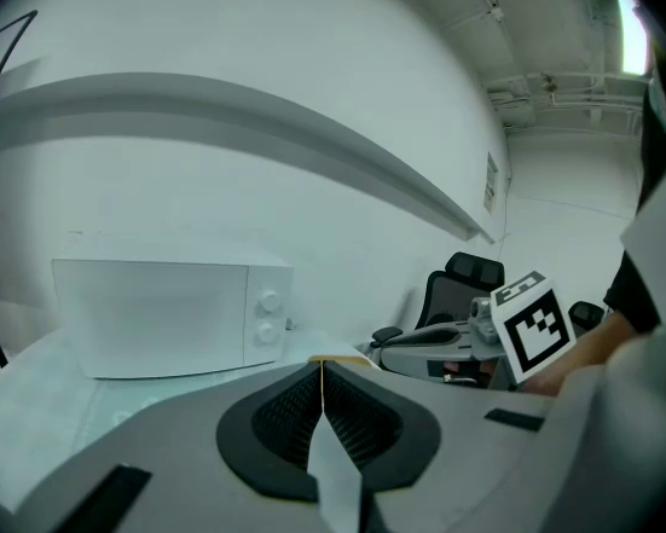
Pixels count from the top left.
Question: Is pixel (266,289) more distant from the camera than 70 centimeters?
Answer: no

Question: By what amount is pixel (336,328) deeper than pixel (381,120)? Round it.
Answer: approximately 35 centimeters

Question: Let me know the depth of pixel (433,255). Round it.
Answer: approximately 134 centimeters

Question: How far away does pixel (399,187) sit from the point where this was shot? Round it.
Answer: approximately 97 centimeters

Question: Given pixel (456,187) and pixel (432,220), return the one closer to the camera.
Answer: pixel (456,187)

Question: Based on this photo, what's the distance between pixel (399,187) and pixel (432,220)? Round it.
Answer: approximately 43 centimeters

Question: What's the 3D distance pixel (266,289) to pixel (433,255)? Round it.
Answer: approximately 136 centimeters

